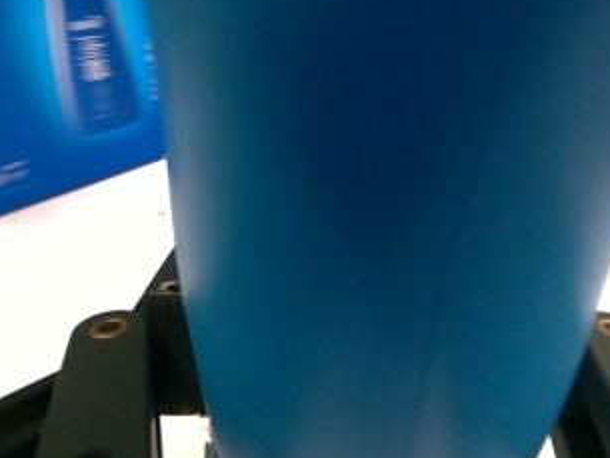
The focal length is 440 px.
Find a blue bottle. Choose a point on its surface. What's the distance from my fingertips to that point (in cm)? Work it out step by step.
Where the fingertips would meet: at (327, 250), depth: about 11.2 cm
Blue bottle: at (99, 99), depth: about 35.9 cm
Ahead = object depth - fingertip depth = 35.9 - 11.2 = 24.7 cm
Right of the fingertips: about -17.0 cm
Down from the fingertips: about -11.1 cm
Straight-line distance = sqrt(ahead^2 + right^2 + down^2) = sqrt(24.7^2 + (-17.0)^2 + (-11.1)^2) = 32.0 cm
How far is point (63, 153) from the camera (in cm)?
35.7
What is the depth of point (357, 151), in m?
0.039
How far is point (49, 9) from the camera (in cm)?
30.6
